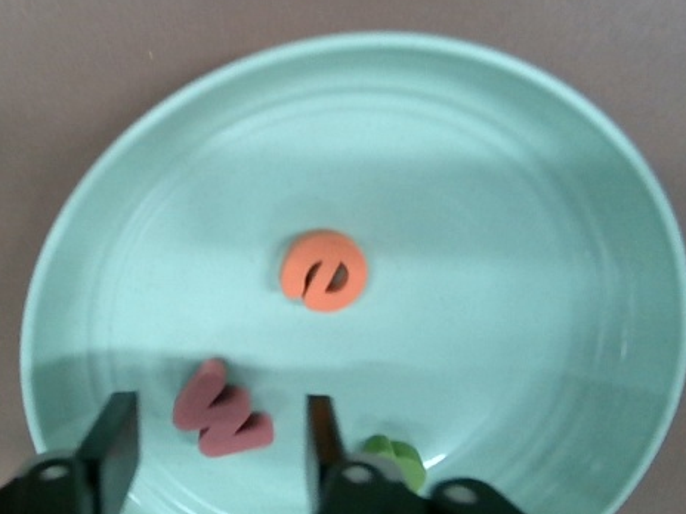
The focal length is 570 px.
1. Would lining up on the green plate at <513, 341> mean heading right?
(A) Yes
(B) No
(A)
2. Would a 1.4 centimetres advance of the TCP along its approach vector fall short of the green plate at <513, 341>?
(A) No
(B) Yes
(B)
